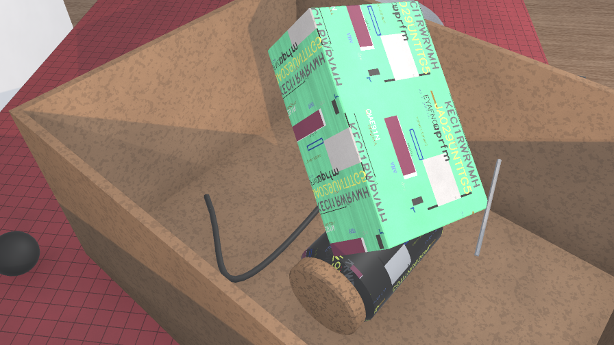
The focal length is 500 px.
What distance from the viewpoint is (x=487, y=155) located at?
0.467 meters

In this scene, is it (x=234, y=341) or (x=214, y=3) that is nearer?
(x=234, y=341)

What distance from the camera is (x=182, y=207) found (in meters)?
0.507

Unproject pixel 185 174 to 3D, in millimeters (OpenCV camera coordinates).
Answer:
(-126, 2, 517)

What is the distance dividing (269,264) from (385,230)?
17.7 centimetres

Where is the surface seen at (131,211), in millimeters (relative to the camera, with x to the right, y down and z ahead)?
(-99, 22, 284)

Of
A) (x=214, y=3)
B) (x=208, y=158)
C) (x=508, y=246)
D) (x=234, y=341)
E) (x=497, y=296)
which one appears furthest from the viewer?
(x=214, y=3)

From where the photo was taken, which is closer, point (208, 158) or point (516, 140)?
point (516, 140)

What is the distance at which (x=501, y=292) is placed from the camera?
0.436m

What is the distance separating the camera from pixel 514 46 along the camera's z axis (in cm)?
72.3

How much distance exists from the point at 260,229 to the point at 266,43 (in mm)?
192

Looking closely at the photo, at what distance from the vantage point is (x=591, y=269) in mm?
453

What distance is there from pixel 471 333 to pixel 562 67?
1.877 metres

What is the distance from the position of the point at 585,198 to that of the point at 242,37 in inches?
13.41

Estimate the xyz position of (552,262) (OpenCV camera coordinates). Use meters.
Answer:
(0.225, 0.082, 0.458)

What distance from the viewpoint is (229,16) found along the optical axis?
0.460 meters

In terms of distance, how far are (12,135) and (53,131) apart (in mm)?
263

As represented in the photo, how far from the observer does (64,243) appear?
0.479m

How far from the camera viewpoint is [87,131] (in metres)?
0.400

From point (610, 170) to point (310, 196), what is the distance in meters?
0.267

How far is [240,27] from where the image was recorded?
47.8 cm

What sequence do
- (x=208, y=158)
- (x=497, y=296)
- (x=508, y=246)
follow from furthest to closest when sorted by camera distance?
(x=208, y=158), (x=508, y=246), (x=497, y=296)
